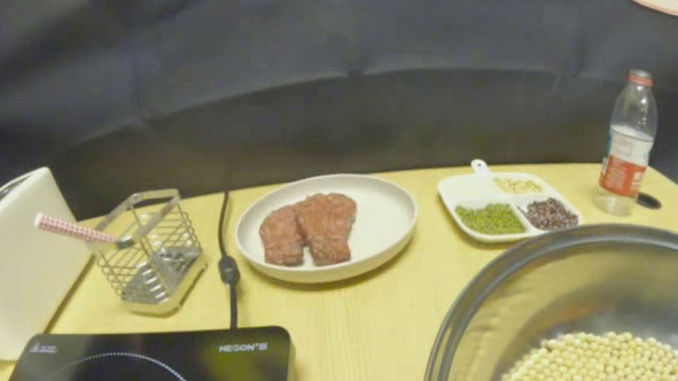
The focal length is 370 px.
What depth would a depth sensor at the camera report for the steel pot near 632,296?
I'd estimate 19.0 cm.
what's the real distance the steel pot near 632,296 to the spot at 586,33
Somewhere around 50.1 cm.
Straight-line distance, the spot at 336,371 to the spot at 303,219?
That's roughly 21.8 cm.
What's the camera's distance to the spot at 303,219?
I'd say 43.1 cm.
closest to cam between the spot at 336,371 and the spot at 571,31?
Closer: the spot at 336,371
